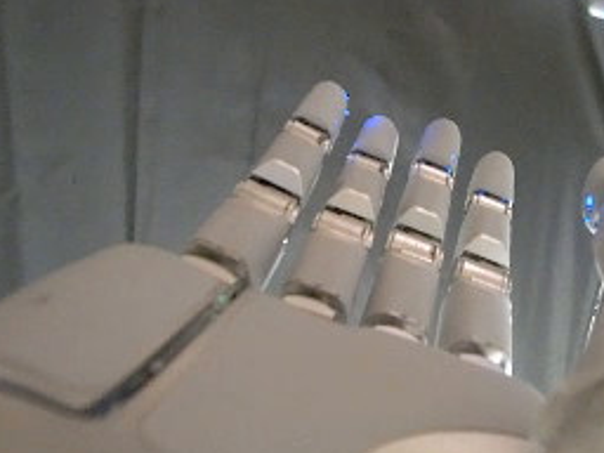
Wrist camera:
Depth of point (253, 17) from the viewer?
529 millimetres

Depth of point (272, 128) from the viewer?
569 millimetres

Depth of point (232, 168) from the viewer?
566 millimetres

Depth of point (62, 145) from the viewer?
508 millimetres

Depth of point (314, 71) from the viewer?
567 millimetres

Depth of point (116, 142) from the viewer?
522 millimetres

